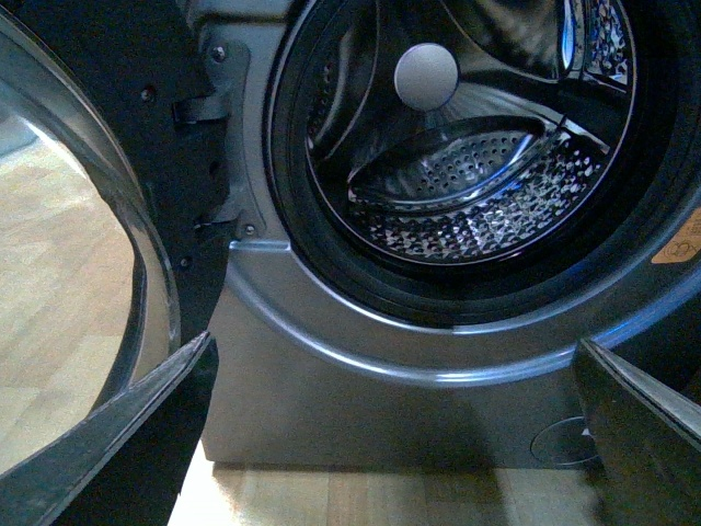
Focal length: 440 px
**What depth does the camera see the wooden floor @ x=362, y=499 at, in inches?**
Around 23.4 in.

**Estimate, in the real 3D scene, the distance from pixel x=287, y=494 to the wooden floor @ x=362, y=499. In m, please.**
Around 0.102 m.

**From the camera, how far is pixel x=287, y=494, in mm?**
Around 595 mm.

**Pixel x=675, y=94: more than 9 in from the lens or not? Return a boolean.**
True

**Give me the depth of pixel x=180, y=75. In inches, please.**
Around 11.0 in.

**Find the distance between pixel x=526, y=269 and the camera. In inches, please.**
Around 19.1 in.

